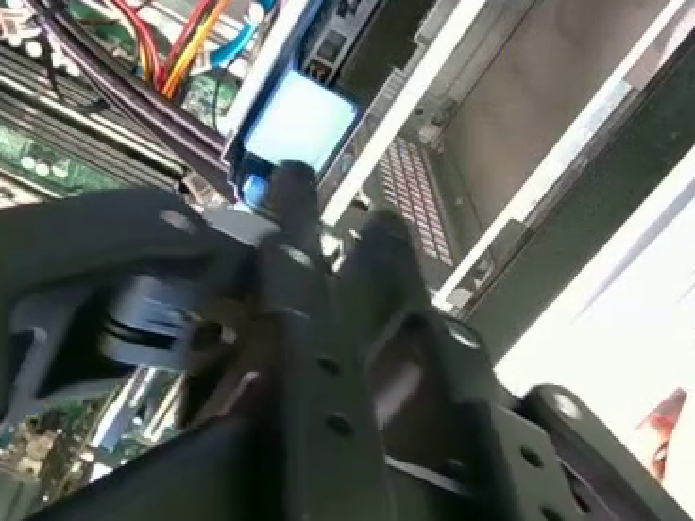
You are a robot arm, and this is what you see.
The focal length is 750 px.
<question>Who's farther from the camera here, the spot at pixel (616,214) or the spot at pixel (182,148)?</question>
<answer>spot at pixel (182,148)</answer>
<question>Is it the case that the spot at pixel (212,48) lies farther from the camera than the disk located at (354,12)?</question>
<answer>yes</answer>
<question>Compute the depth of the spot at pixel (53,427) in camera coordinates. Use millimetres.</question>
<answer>430</answer>
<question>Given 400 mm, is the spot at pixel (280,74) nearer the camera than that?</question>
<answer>yes</answer>
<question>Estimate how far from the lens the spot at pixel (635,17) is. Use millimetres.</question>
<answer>218</answer>
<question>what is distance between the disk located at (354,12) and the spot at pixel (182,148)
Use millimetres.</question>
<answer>111</answer>
